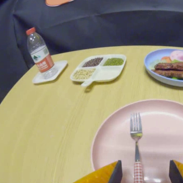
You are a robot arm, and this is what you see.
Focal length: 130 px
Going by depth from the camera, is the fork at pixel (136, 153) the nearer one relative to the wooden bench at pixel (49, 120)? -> yep
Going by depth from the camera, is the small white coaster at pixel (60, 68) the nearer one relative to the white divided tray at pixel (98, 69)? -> nope
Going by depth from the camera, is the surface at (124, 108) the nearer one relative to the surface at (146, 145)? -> nope
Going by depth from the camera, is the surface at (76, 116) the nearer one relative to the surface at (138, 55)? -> yep
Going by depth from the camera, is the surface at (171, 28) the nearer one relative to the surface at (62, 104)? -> nope
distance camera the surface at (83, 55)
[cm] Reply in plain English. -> Roughly 57.2 centimetres.
